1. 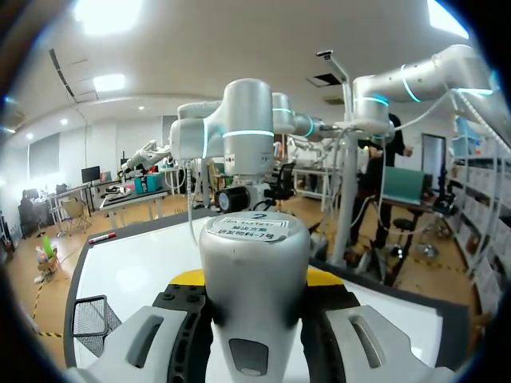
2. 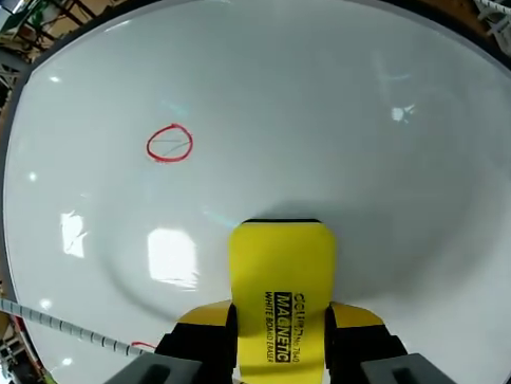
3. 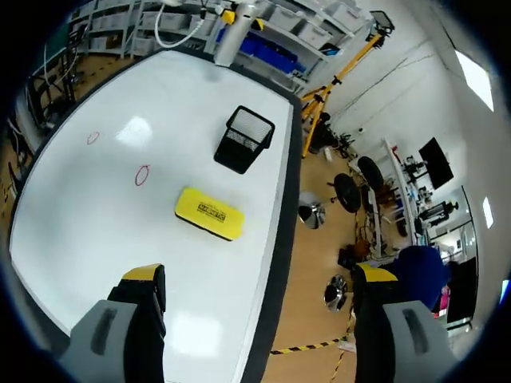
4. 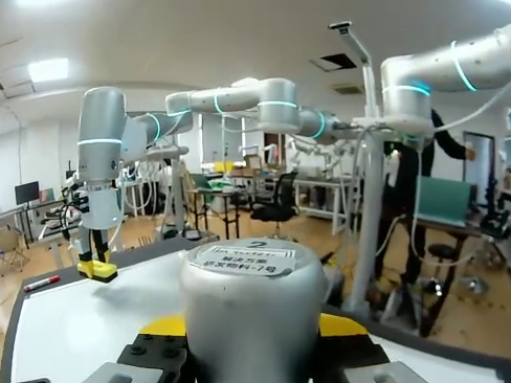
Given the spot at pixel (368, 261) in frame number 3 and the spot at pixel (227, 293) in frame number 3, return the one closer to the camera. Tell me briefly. The spot at pixel (227, 293) in frame number 3, it seems.
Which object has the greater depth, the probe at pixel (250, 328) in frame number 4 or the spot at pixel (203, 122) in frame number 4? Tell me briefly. The spot at pixel (203, 122) in frame number 4 is deeper.
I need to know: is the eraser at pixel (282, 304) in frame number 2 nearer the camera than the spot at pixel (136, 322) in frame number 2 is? Yes.
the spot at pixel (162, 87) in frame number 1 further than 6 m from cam No.
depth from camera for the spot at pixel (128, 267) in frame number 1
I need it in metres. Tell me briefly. Around 0.34 m.
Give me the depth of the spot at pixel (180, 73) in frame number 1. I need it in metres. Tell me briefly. It's 2.17 m away.
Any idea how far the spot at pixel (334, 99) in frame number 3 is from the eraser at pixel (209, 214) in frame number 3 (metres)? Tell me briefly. About 2.57 m, straight-line.
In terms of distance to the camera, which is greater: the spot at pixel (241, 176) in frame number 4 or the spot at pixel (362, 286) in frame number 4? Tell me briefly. The spot at pixel (241, 176) in frame number 4 is farther.
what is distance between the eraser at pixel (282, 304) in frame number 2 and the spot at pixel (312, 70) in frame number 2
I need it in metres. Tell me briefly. Estimated: 0.13 m.
